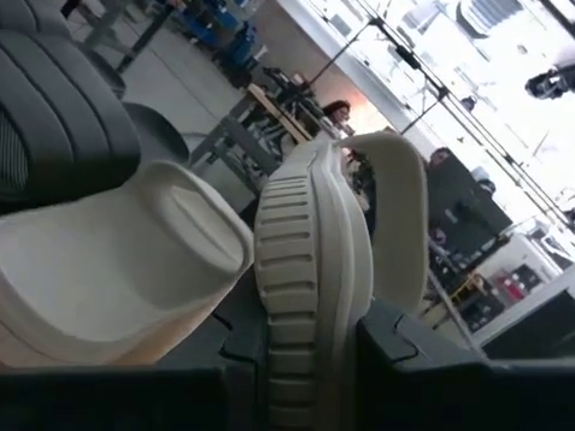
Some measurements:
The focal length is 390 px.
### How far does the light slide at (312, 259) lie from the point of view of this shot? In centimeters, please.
Roughly 8.4 centimeters.

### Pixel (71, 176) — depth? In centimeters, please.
Roughly 20.4 centimeters.

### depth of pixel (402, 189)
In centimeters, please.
Roughly 17.4 centimeters.

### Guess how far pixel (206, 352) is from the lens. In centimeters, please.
Roughly 6.1 centimeters.

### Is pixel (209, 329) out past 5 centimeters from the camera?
Yes.

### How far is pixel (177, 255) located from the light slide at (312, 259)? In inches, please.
Roughly 7.1 inches.

